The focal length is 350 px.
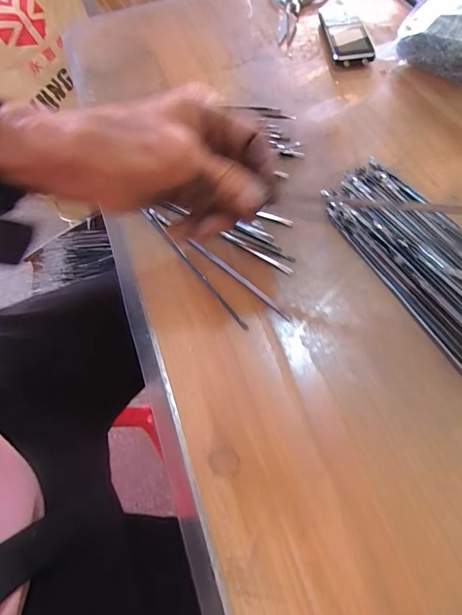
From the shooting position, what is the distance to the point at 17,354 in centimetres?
38.3

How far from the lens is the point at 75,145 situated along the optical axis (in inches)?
7.34

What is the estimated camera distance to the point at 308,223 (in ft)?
1.028

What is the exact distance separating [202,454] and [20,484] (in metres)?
0.173

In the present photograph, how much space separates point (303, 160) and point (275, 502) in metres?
0.296

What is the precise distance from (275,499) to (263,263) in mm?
173

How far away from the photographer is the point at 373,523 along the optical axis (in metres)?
0.231

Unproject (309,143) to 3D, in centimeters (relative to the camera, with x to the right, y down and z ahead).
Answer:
(8.6, -18.0, 34.6)

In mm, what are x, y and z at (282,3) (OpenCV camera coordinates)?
(78, -462, 454)

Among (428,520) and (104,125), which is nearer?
(104,125)

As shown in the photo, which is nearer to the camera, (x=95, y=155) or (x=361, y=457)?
(x=95, y=155)

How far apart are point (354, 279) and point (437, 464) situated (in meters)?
0.142

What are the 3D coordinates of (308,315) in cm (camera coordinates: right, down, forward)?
(6.6, 0.3, 28.4)

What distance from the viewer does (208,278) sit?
1.020 feet

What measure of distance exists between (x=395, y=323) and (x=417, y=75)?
1.073ft

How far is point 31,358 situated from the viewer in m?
0.383

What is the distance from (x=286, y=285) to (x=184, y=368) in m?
0.105

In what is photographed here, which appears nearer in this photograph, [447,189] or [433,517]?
[433,517]

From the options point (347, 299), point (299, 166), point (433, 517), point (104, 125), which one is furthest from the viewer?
point (299, 166)

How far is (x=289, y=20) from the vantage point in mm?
440

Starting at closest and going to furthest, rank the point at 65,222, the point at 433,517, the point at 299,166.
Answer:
the point at 433,517 → the point at 299,166 → the point at 65,222

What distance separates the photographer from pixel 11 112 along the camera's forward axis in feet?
0.651

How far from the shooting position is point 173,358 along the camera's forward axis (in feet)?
0.967
